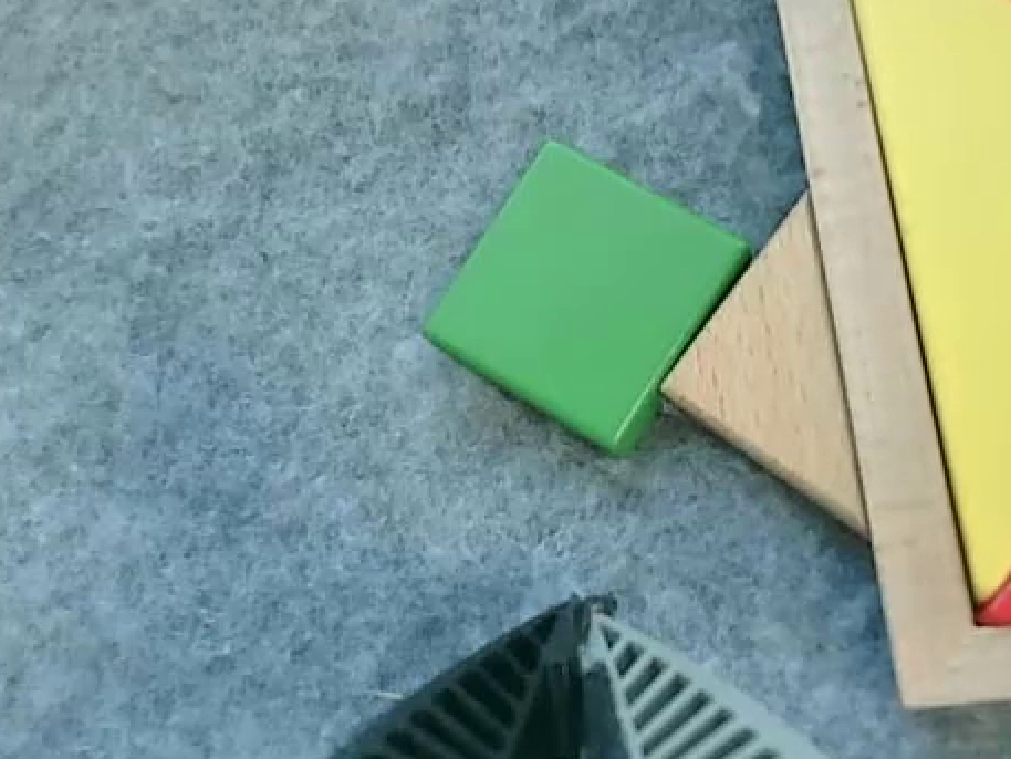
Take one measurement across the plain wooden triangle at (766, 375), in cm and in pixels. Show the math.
Real size ≈ 2.3 cm
Edges: (664, 393), (837, 363)
Size in the image = √((837 − 664)² + (393 − 363)²) = 176 px
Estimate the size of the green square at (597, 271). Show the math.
Real size ≈ 3.4 cm
Edges: (522, 399), (647, 190)
Size in the image = √((647 − 522)² + (399 − 190)²) = 244 px
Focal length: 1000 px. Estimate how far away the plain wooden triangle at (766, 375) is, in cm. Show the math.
Depth = focal length × real size ÷ size in the image = 1000 × 2.3 ÷ 176 = 13.1 cm
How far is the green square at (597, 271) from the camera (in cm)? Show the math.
Depth = focal length × real size ÷ size in the image = 1000 × 3.4 ÷ 244 = 13.9 cm
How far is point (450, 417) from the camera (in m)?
0.15
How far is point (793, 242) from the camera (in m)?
0.14
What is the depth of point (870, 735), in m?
0.13
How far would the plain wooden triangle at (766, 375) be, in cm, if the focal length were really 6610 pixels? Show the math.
Depth = focal length × real size ÷ size in the image = 6610 × 2.3 ÷ 176 = 86.4 cm
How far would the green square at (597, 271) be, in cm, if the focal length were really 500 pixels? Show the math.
Depth = focal length × real size ÷ size in the image = 500 × 3.4 ÷ 244 = 7.0 cm
